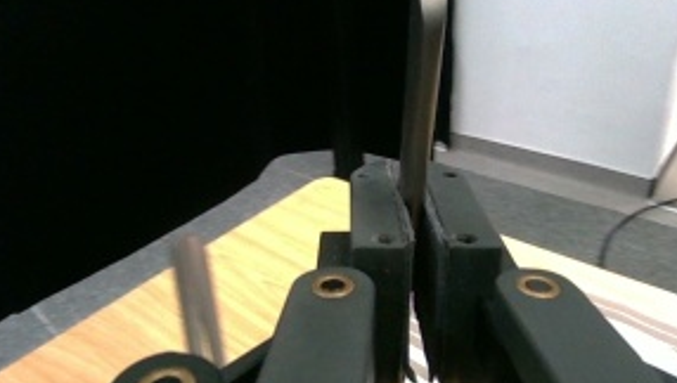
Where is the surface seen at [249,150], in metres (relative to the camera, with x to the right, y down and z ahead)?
(-0.287, -0.136, 1.682)

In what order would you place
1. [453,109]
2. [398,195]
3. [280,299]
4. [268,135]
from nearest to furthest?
[398,195], [280,299], [268,135], [453,109]

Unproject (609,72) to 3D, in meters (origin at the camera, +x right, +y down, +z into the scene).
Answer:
(0.877, -0.387, 1.614)

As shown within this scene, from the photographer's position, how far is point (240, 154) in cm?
166.5

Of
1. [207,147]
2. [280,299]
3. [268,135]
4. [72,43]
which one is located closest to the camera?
[280,299]

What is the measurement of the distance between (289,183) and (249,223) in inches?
48.08

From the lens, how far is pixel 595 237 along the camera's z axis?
1.59 meters

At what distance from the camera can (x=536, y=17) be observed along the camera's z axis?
1.70 m

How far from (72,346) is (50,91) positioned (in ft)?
3.06

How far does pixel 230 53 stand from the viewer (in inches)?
59.54

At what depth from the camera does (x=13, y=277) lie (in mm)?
1303

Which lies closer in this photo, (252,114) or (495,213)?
(252,114)

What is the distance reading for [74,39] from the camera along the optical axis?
1221 mm

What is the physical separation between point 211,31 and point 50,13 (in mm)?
409

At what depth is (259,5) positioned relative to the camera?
5.116ft

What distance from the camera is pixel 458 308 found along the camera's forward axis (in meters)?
0.08

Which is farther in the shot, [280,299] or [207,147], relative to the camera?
[207,147]

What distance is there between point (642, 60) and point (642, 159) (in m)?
0.34

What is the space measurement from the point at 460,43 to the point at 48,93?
1401 millimetres

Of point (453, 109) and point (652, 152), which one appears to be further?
point (453, 109)

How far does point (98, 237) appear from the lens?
1427mm

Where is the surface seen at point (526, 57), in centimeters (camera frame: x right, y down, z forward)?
(66.9, -47.6, 178.7)

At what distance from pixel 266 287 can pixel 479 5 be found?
1617 millimetres
